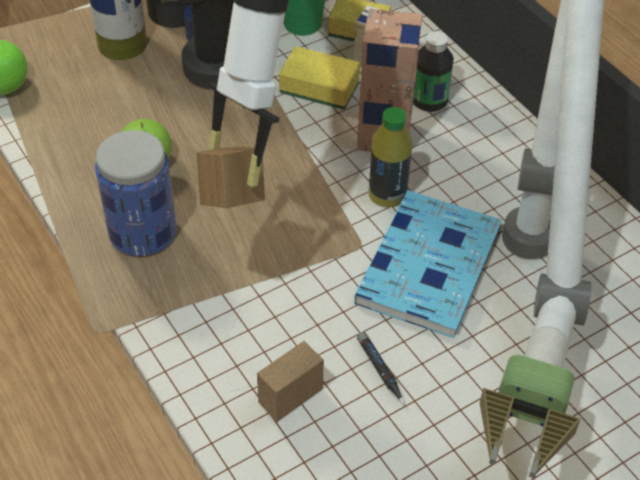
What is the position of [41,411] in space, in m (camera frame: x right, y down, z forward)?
(-0.582, 0.358, 2.337)

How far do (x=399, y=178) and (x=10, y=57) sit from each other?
588mm

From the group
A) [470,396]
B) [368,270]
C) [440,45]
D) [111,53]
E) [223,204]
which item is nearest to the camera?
[223,204]

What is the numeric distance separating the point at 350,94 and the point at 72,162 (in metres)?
0.410

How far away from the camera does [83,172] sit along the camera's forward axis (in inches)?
60.67

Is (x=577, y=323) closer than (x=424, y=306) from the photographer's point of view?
Yes

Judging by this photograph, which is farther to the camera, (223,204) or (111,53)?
(111,53)

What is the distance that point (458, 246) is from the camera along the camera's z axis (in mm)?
1441

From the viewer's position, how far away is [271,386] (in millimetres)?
1247

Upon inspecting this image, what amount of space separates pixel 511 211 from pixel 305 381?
38.2cm

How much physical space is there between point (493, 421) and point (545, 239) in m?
0.360

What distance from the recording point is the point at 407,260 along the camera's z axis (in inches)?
56.11

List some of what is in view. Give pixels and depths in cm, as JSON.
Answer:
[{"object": "sponge", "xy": [319, 77], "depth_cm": 161.8}, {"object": "book", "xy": [428, 263], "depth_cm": 142.2}]

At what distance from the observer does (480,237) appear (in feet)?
4.764

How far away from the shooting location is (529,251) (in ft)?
4.717

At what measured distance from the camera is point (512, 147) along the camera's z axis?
1.586 m

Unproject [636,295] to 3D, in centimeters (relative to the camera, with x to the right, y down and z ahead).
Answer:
(40.1, 7.0, 141.8)

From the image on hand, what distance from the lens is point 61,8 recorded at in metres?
3.199
